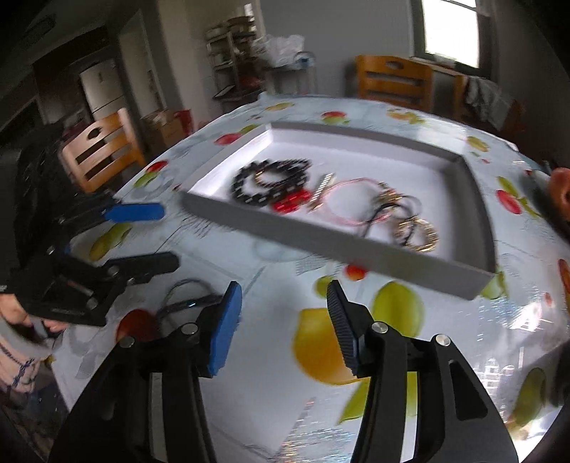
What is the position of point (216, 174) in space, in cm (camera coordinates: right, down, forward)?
(-8.0, -7.2, 25.2)

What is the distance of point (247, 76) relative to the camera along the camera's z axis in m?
2.047

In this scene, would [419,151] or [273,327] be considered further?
[419,151]

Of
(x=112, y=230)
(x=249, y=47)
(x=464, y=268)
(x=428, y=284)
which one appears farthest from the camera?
(x=249, y=47)

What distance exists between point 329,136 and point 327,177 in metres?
0.085

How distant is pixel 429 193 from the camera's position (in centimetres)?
20.7

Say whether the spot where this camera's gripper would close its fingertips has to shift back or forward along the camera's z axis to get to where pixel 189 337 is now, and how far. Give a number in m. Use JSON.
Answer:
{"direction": "back", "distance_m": 0.058}

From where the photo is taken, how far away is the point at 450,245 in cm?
15.8

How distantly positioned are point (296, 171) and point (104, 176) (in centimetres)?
119.8

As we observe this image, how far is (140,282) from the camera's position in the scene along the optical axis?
122mm

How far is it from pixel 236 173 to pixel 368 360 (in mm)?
264

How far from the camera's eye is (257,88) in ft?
7.229

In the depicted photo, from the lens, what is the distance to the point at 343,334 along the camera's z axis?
0.082 m

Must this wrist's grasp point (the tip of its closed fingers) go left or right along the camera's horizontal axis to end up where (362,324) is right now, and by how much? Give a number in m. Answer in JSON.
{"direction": "right", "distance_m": 0.032}

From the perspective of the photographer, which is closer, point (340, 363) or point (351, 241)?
point (340, 363)

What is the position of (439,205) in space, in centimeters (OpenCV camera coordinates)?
(17.1, -3.1, 19.3)

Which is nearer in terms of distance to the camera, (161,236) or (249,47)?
(161,236)

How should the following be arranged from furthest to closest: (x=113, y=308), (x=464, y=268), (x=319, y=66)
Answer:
1. (x=319, y=66)
2. (x=113, y=308)
3. (x=464, y=268)

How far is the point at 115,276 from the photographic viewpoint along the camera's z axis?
106 millimetres

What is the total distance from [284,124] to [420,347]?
1.063 feet

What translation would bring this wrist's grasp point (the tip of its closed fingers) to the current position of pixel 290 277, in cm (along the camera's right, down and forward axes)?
(0.6, -0.3, 3.8)

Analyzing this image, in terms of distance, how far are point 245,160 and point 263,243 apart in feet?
0.503

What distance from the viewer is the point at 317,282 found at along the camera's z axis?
0.527 ft

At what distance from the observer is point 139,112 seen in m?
2.321

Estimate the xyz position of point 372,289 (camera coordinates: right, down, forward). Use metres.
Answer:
(0.067, 0.041, 0.149)

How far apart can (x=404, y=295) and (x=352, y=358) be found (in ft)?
0.320

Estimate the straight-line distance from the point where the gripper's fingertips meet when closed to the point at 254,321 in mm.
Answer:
36
